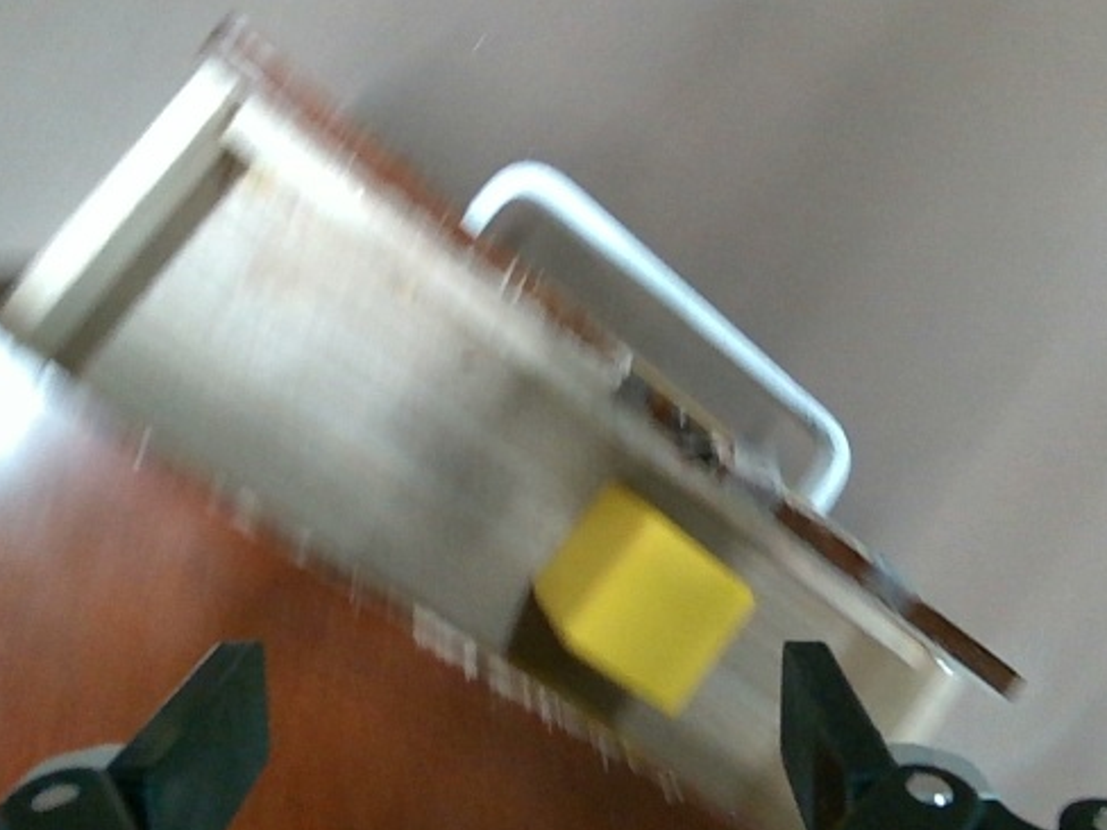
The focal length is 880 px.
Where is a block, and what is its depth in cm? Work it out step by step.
Position in the image: (640, 593)
Endpoints: (564, 545), (717, 658)
Size in pixels = sqrt((717 - 564)**2 + (658 - 545)**2) = 190 px
True size ~ 6.3 cm
Distance from the camera = focal length * true size / size in pixels = 880 * 6.3 / 190 = 29.2 cm
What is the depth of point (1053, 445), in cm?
52.8
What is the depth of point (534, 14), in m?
0.42
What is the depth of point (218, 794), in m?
0.13
